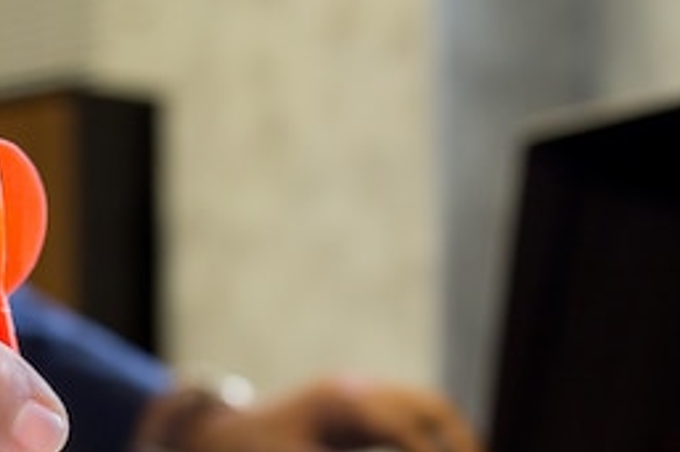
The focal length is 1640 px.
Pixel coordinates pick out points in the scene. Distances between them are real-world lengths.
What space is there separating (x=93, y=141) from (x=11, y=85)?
1.49ft

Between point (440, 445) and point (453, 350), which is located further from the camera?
point (453, 350)

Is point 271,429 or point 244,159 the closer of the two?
point 271,429

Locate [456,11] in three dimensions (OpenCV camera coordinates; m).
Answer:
(0.21, -0.39, 3.08)

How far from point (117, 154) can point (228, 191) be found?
0.26m

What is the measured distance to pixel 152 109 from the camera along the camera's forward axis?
3.50 m

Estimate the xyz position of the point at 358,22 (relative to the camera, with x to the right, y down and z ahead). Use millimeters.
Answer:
(33, -388, 3176)

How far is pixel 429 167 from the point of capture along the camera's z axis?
3043mm

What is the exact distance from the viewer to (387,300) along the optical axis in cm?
309

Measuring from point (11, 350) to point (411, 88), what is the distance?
2.54 meters

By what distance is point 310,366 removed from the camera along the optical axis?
3.19 m

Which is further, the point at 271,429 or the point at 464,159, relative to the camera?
the point at 464,159

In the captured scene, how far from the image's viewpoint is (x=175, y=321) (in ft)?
11.3

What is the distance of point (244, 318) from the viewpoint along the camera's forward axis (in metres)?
3.33

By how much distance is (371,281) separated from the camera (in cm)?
311

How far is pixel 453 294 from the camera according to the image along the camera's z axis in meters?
3.03

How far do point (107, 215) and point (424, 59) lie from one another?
0.80 meters

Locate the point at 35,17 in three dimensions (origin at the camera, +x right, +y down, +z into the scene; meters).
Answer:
(-0.71, -0.49, 3.80)

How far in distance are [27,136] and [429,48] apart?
94 centimetres

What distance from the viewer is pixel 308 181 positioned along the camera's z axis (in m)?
3.23

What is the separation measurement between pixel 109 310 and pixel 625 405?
2.22 metres
